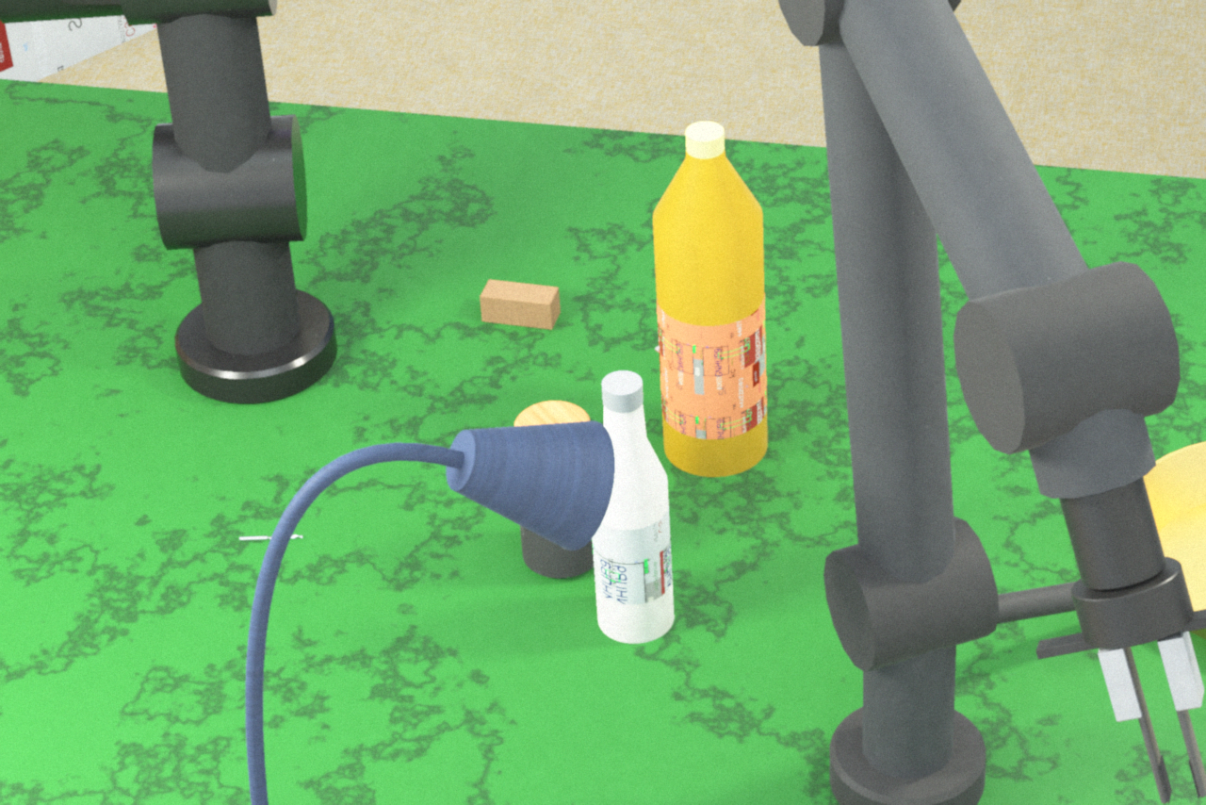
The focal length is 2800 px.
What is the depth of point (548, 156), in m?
2.769
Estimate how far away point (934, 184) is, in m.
1.595
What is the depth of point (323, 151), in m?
2.799
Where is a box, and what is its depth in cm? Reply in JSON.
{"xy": [520, 304], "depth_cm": 252.4}
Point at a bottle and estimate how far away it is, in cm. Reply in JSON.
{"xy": [710, 313], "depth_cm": 224.8}
